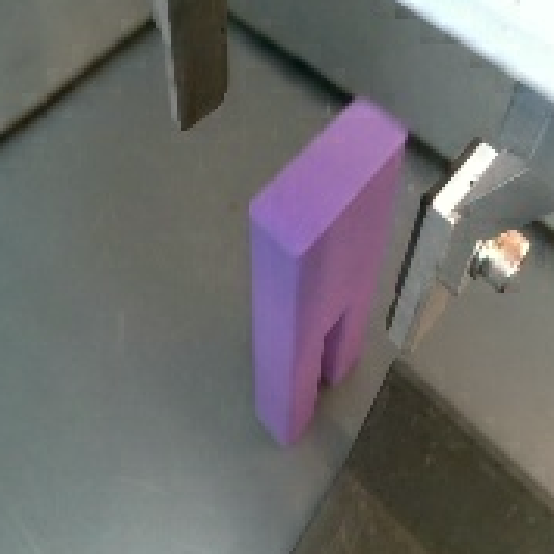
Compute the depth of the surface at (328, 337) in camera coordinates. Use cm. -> Approximately 20.4 cm
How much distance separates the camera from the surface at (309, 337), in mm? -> Approximately 166 mm
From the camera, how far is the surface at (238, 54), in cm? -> Approximately 34.1 cm
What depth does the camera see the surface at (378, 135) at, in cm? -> Approximately 15.4 cm
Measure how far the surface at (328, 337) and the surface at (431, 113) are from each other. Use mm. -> Approximately 140 mm
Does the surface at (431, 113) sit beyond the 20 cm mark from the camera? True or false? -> True
